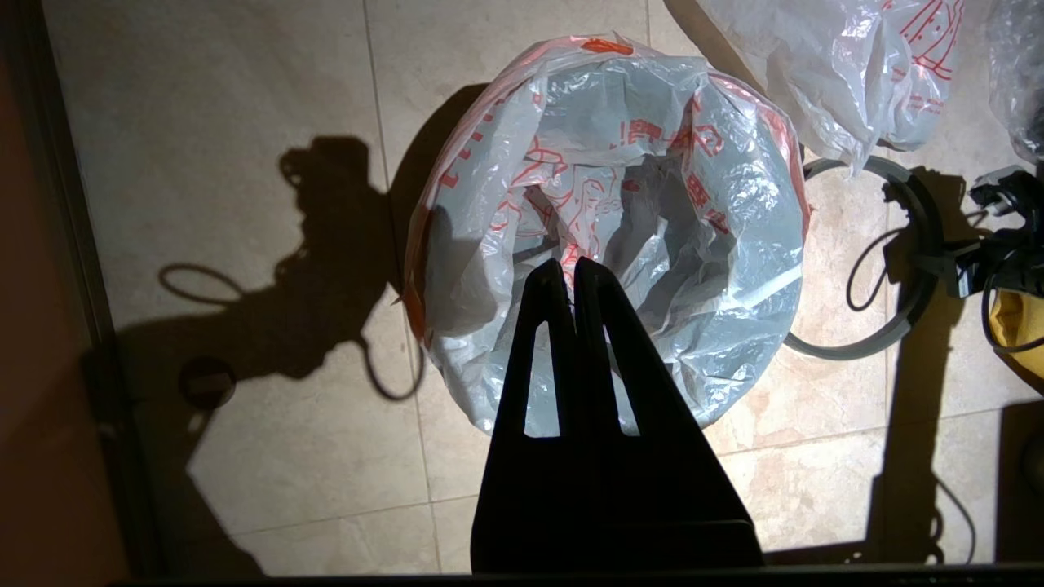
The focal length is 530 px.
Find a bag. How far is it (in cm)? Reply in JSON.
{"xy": [621, 161], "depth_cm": 38.9}
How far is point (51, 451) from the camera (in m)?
0.481
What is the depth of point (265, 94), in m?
0.549
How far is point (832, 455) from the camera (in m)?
0.700
